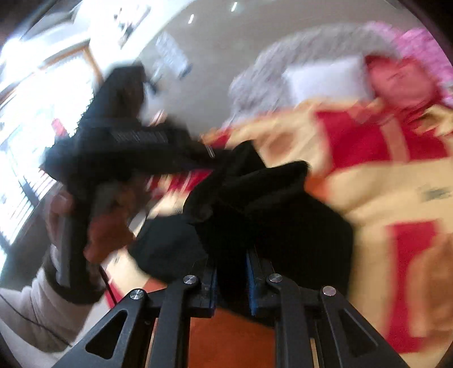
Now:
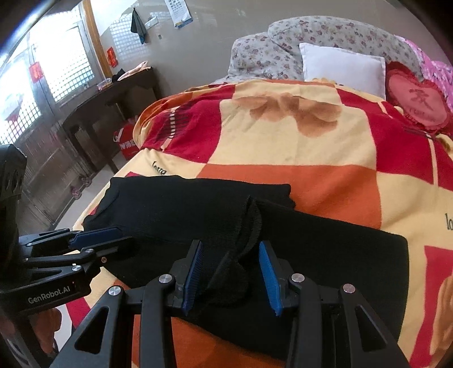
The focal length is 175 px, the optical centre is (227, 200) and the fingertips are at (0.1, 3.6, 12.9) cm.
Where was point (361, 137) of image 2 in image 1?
[314, 149]
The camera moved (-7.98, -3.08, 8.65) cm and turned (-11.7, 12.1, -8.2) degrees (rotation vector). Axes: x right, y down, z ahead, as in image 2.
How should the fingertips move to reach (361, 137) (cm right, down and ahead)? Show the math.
Same point in image 1: (314, 149)
Lens distortion: too large to triangulate
Depth ≈ 17.2 cm
Right of the camera ≈ 17.9 cm
Down from the camera ≈ -8.6 cm
Offset = (right, down, depth) - fingertips = (17.9, -8.6, 17.2) - (0.1, 3.6, 12.9) = (17.8, -12.2, 4.3) cm
Between the fingers? no
